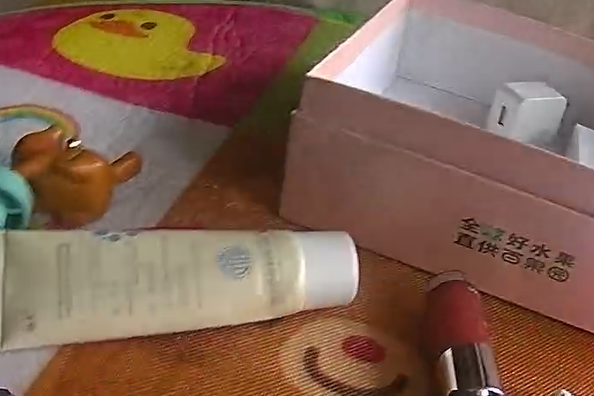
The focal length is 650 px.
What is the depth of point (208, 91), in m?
0.382
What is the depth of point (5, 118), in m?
0.332
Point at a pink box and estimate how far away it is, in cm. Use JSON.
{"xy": [392, 160], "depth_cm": 24.2}
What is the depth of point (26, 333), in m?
0.213
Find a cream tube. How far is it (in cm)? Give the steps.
Location: (55, 288)
Endpoints: (171, 230), (171, 331)
Apparent size = 331 − 230 = 101 px
Physical size ≈ 3.6 cm
Depth = focal length × physical size / apparent size = 650 × 3.6 / 101 = 23.2 cm
